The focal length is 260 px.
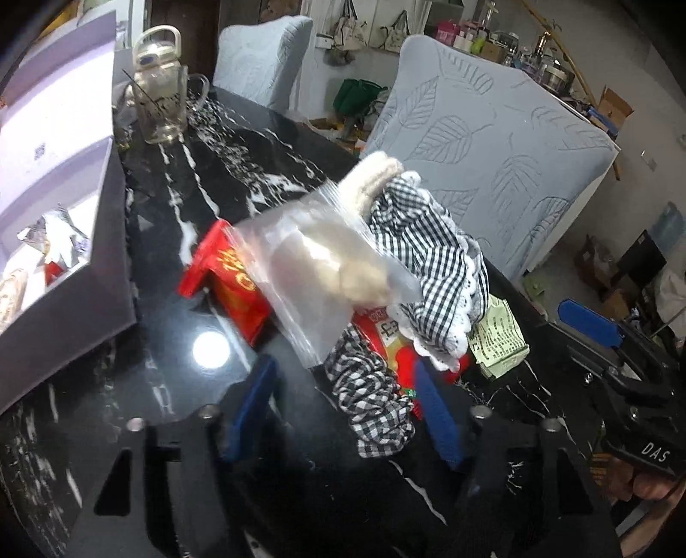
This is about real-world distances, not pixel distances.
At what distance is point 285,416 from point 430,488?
86 millimetres

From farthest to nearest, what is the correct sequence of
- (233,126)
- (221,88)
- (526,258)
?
(221,88) > (526,258) > (233,126)

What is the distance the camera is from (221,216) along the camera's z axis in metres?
0.19

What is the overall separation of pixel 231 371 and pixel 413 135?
486 millimetres

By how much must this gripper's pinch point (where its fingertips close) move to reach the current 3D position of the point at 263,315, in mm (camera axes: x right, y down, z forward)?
(-40, -22, 0)

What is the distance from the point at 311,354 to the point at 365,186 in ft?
0.34

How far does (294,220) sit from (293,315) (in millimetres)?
43

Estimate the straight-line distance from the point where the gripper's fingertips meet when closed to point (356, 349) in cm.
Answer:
1.7

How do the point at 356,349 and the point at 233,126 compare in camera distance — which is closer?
the point at 356,349

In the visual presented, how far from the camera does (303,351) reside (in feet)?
0.36

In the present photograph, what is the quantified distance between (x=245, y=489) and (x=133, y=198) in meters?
0.27

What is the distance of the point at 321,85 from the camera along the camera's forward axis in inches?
60.36

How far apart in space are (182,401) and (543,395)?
23.5 centimetres

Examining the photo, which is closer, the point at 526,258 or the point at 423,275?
the point at 423,275

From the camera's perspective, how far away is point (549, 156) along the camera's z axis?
11.20 inches

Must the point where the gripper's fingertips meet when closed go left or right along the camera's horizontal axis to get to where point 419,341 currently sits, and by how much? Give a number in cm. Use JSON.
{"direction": "right", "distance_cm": 4.0}

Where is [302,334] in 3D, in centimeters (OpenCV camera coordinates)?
(-1.7, 1.8, 11.0)

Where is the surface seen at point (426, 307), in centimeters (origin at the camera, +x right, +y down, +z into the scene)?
(3.9, 0.8, 11.7)

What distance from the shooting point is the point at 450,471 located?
10.9 centimetres

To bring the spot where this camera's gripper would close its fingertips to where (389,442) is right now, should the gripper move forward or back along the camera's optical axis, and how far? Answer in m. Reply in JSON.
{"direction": "back", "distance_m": 0.033}

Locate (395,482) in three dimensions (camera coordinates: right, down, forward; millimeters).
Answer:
(27, 96, 105)

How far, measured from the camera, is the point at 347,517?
0.300ft

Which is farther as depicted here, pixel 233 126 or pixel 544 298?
pixel 544 298

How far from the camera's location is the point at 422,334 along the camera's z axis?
0.412 ft

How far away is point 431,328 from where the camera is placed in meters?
0.12

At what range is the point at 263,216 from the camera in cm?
12.7

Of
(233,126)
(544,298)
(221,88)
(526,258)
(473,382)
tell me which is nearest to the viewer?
(473,382)
